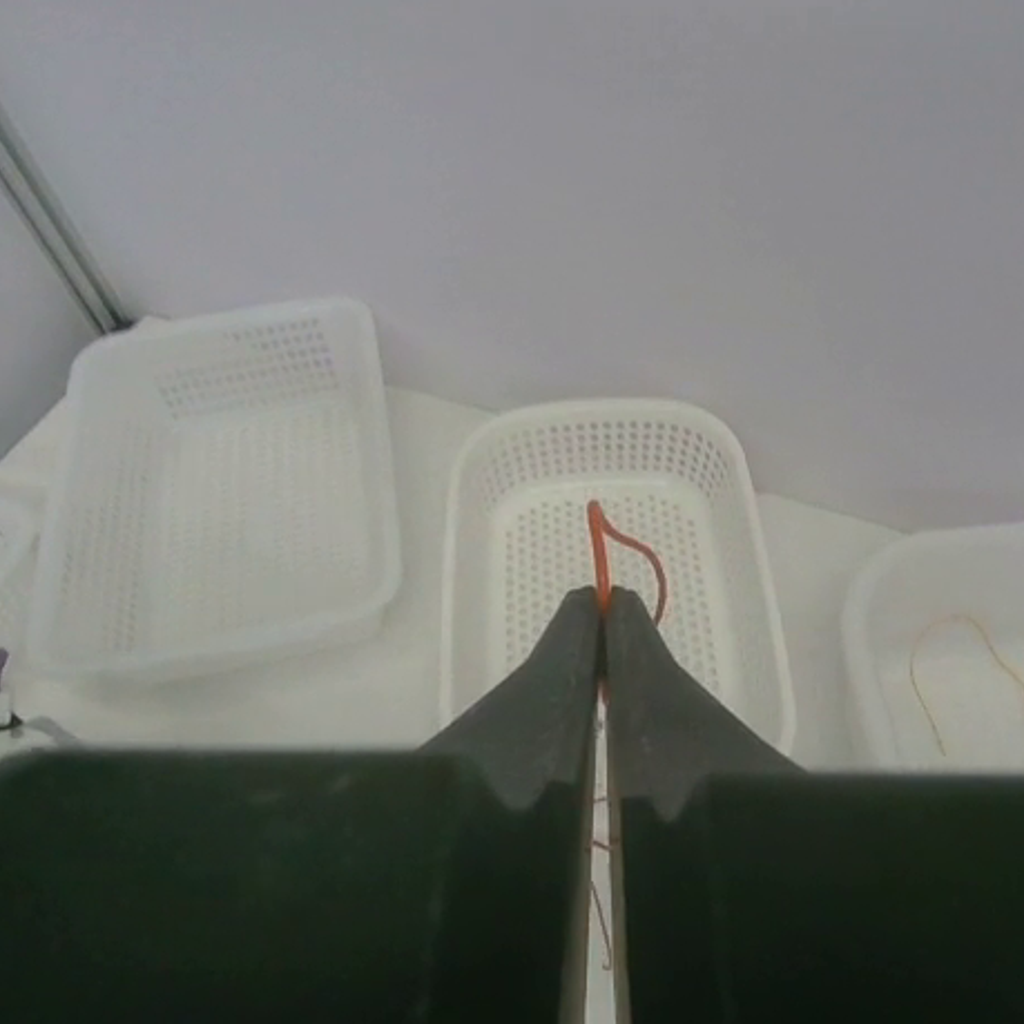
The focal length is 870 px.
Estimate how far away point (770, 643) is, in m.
0.63
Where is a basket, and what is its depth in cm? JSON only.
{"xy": [224, 529], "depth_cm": 78.6}
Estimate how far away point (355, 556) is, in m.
0.77
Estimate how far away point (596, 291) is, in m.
0.70
